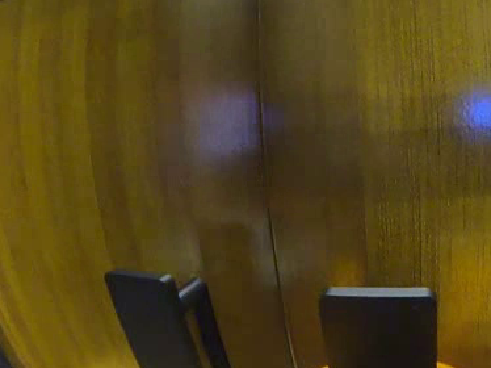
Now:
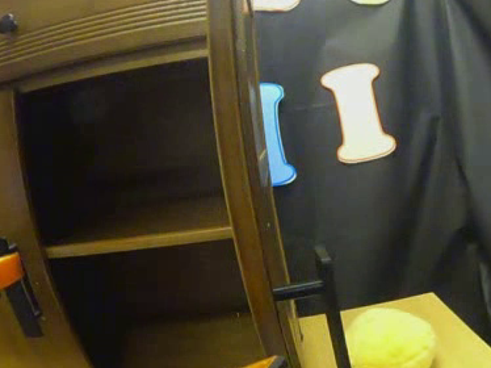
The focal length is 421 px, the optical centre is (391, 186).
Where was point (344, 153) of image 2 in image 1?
out of view
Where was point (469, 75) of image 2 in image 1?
out of view
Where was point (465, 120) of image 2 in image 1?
out of view
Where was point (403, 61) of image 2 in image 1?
out of view
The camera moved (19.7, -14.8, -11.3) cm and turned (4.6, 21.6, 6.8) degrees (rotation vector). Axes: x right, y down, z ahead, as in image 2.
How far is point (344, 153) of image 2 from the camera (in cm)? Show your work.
Match in image 1: out of view, so can't triangulate
Depth ≈ 111.8 cm
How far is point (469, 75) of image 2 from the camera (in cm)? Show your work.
Match in image 1: out of view, so can't triangulate
Depth ≈ 108.0 cm
